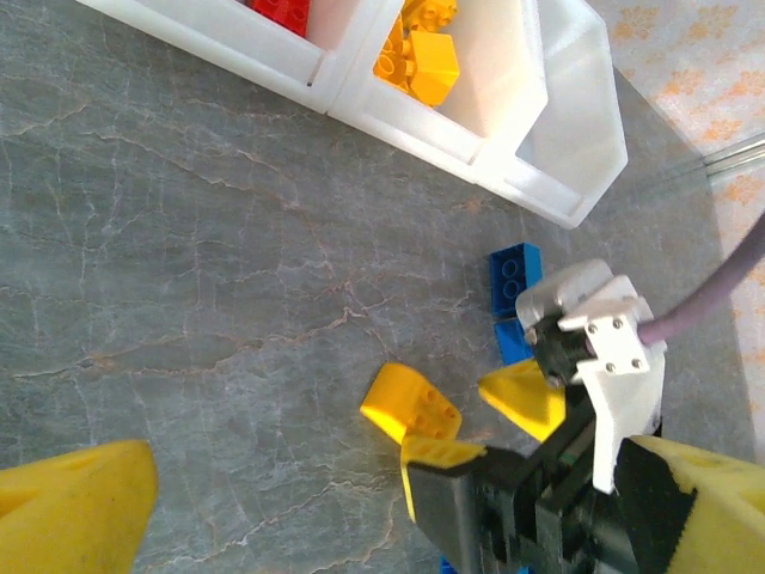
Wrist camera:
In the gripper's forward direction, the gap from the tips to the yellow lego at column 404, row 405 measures 13 cm.
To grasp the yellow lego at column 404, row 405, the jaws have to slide right.
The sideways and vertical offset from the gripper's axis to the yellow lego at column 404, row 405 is 1 cm right and 9 cm down.
